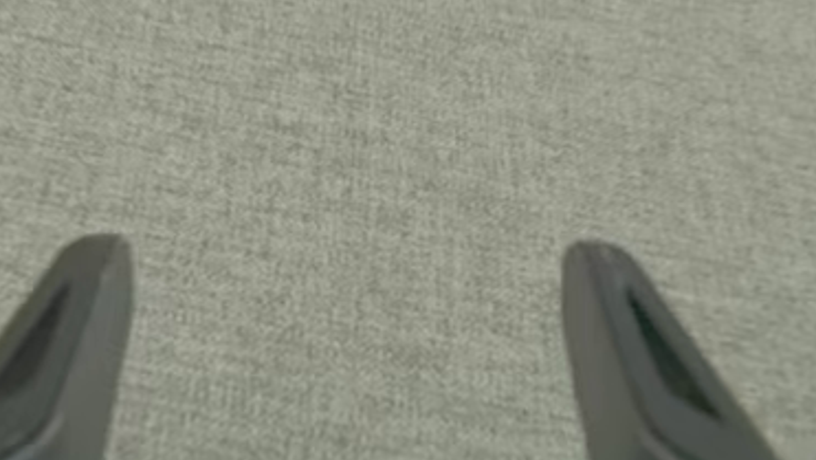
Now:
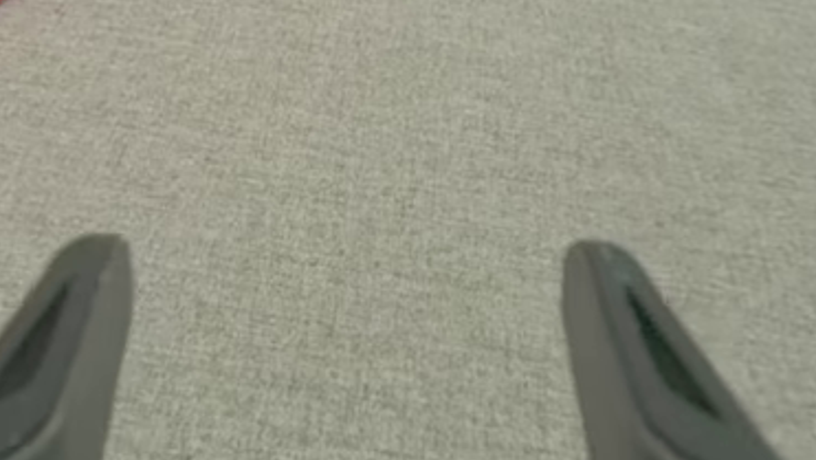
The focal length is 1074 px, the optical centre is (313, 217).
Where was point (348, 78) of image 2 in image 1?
out of view
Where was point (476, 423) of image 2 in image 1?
[146, 16]
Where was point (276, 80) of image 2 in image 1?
out of view
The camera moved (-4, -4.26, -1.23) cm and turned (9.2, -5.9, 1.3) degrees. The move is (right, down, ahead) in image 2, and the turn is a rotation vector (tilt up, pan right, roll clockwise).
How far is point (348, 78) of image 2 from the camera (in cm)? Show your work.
Match in image 1: out of view, so can't triangulate
Depth ≈ 28.0 cm
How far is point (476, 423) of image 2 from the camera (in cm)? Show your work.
Match in image 1: (146, 16)
Lens distortion: small
Corrected for the turn = (146, 16) rotated by (-9.2, 5.9, -1.3) degrees = (257, 195)
Shift in y = 195 - 423 = -228 px
Pixels from centre = 195 - 217 = -22 px
Depth = (focal length · move down - pixels from centre · move ahead) / shift = (1074 · (-4.26) - (-22) · (-1.23)) / (-228) = (-4575.24 - 27.06) / (-228) = -4602.3 / (-228) = 20.2 cm
